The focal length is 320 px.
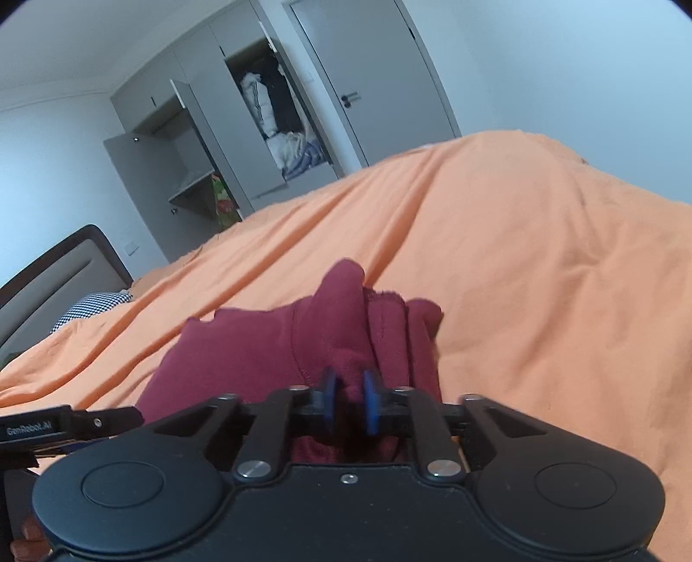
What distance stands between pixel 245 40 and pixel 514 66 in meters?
2.140

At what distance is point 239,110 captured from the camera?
2323 mm

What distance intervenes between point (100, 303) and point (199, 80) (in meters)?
2.119

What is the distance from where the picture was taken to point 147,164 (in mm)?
2617

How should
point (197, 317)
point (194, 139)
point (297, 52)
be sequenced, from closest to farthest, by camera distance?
point (197, 317)
point (297, 52)
point (194, 139)

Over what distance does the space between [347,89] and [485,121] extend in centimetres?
119.2

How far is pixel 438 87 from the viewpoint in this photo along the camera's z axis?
7.106 ft

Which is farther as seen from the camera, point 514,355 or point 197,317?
point 197,317

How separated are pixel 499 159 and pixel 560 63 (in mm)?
1388

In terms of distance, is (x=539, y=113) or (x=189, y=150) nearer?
(x=539, y=113)

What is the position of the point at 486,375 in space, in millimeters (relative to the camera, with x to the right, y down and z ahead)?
(82, 46, 179)

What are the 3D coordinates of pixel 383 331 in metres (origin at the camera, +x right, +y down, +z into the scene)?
(0.021, 0.020, 0.203)

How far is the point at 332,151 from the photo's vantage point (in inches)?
97.31

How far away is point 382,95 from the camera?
2.258 metres

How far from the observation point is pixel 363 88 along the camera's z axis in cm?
223.9

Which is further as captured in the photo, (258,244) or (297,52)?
(297,52)

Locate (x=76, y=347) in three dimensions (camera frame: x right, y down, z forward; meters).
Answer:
(-0.794, 0.140, 0.676)

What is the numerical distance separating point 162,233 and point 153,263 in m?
0.370

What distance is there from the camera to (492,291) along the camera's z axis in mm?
224

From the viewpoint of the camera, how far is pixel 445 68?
81.24 inches

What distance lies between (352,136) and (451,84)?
0.963 m

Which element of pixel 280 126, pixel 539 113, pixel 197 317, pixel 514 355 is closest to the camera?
pixel 514 355

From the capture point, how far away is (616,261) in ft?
0.589
